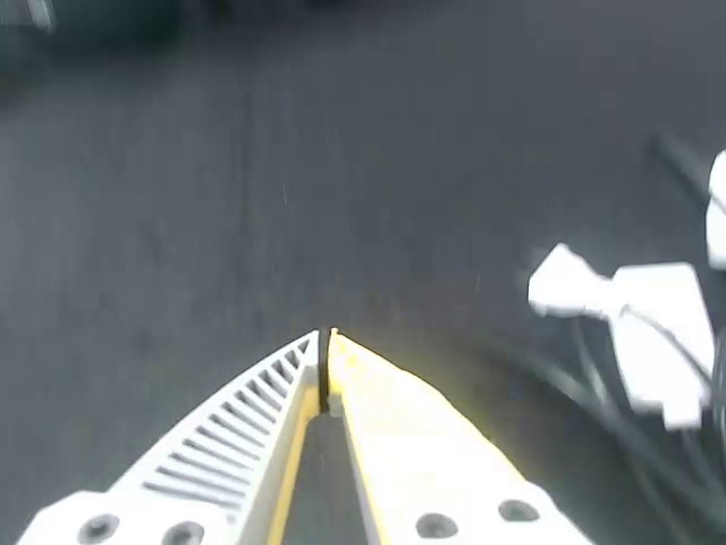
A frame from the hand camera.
(1) Hey, which is nearer the camera, pixel (x=415, y=195) or pixel (x=369, y=326)?
1) pixel (x=415, y=195) 2) pixel (x=369, y=326)
Solution: 2)
(2) Hey, which is nearer the camera, pixel (x=217, y=472) or pixel (x=483, y=412)?
1) pixel (x=217, y=472) 2) pixel (x=483, y=412)
Solution: 1)
(3) Hey, which is nearer the camera, pixel (x=401, y=429) or pixel (x=404, y=320)?
1) pixel (x=401, y=429) 2) pixel (x=404, y=320)
Solution: 1)
(4) Measure pixel (x=369, y=326) to pixel (x=415, y=195), straight line.
1) 177 mm 2) 42 mm 3) 86 mm
Solution: 3)
(5) distance from camera to pixel (x=499, y=278)?
1) 253 mm 2) 938 mm 3) 1807 mm 4) 487 mm
Solution: 1)
